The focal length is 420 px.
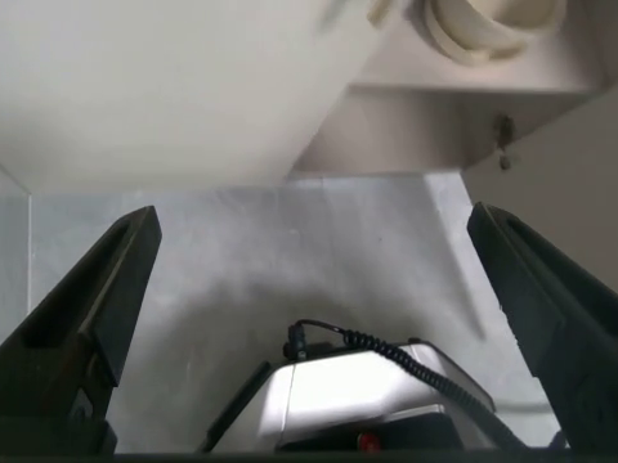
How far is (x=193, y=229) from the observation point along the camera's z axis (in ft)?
2.664

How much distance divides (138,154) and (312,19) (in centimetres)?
30.2

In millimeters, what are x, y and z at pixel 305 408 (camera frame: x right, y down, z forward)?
(-4, 242, 567)

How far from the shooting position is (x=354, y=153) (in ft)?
2.649

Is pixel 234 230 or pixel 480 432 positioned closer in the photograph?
pixel 480 432

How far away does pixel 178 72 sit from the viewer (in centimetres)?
36.8

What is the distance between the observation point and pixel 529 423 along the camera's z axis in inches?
36.87

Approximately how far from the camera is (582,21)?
1.999 ft

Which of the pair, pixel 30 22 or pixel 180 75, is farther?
pixel 180 75

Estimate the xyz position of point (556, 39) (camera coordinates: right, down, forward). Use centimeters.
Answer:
(34.0, -26.5, 58.6)

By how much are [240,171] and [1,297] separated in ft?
1.383

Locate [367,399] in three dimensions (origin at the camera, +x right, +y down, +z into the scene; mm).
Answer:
(83, 239, 593)

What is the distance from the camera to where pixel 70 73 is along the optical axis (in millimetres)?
343

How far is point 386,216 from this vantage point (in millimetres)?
948

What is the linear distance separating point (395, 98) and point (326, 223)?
290mm

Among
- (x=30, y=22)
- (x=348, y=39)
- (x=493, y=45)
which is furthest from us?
(x=493, y=45)

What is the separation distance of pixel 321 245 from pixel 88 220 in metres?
0.460

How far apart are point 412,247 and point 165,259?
53.5cm

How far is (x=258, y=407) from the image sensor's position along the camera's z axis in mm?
552

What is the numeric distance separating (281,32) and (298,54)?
0.035 m

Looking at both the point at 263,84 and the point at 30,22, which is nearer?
the point at 30,22

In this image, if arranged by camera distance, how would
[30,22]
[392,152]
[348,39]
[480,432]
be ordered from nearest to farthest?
[30,22]
[348,39]
[480,432]
[392,152]

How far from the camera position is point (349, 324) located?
86.5 centimetres
